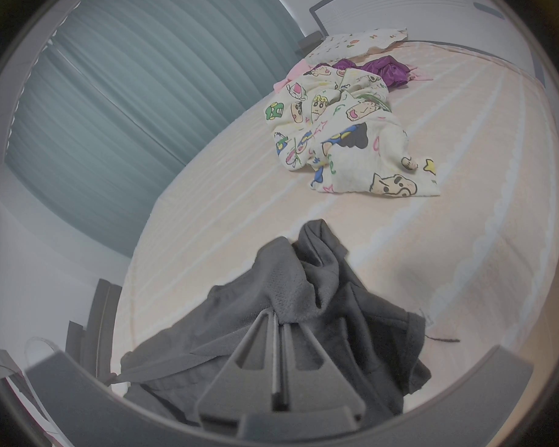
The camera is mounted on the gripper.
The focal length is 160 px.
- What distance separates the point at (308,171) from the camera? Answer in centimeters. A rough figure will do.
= 24
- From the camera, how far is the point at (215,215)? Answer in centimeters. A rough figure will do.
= 33
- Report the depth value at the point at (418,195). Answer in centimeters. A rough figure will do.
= 13
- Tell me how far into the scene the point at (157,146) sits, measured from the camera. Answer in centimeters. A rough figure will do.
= 114
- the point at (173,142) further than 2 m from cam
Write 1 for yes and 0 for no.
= 0
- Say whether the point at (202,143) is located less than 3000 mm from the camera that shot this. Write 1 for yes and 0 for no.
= 1
